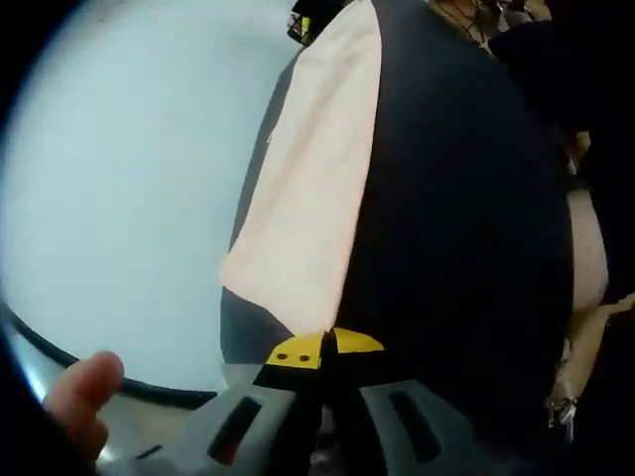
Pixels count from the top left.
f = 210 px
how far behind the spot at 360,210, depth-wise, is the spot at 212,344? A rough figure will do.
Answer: Looks like 40 centimetres.
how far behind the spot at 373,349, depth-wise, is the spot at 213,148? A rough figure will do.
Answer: Looks like 52 centimetres.
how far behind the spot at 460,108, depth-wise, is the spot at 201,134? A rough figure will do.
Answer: Looks like 50 centimetres.
